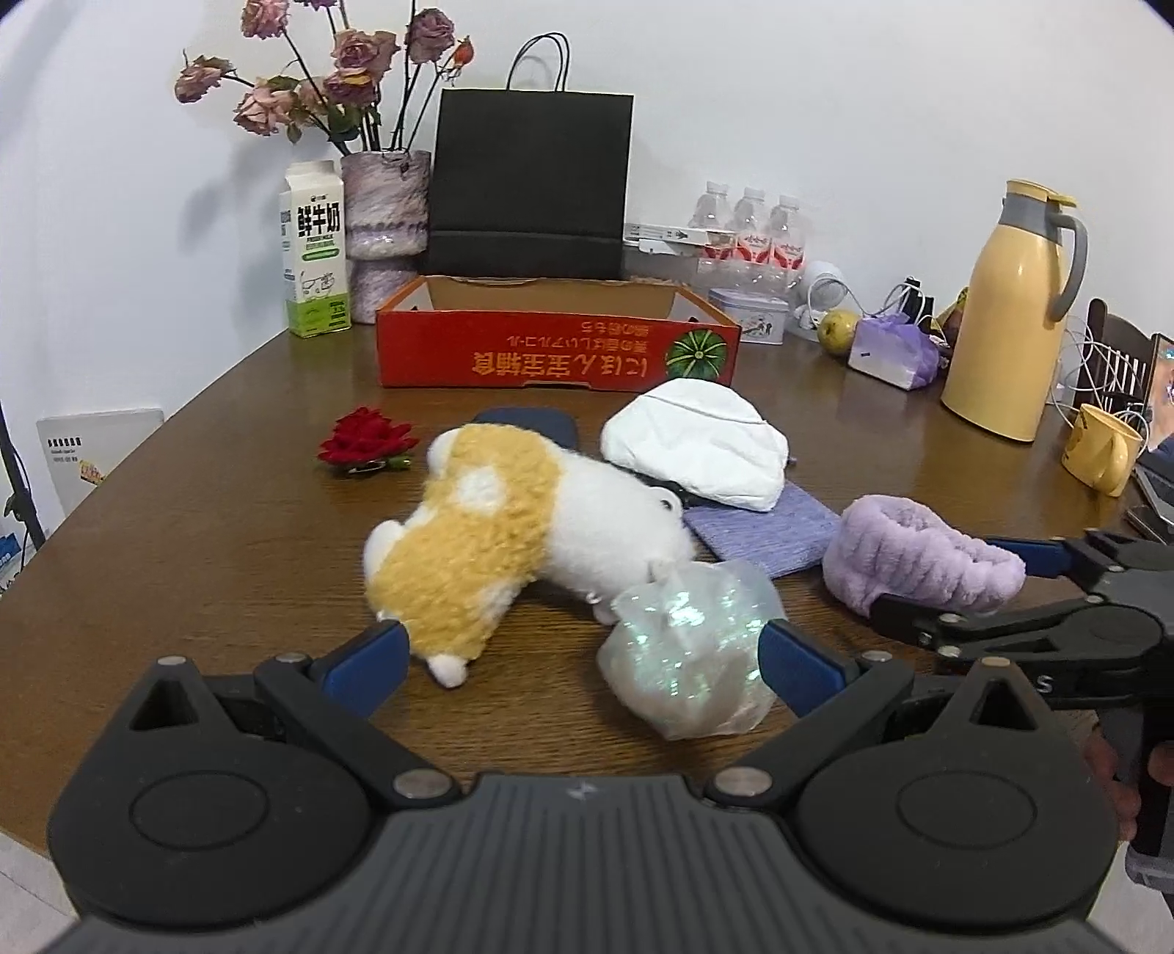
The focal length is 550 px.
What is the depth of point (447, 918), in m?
0.038
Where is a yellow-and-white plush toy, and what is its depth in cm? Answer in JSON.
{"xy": [499, 535], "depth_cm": 20.1}
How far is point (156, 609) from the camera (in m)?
0.204
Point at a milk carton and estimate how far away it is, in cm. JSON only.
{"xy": [315, 249], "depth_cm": 57.8}
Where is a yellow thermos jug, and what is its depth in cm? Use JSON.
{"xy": [1015, 309], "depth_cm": 44.5}
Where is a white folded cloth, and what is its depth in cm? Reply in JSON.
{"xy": [698, 448], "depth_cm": 32.0}
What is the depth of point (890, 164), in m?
0.717
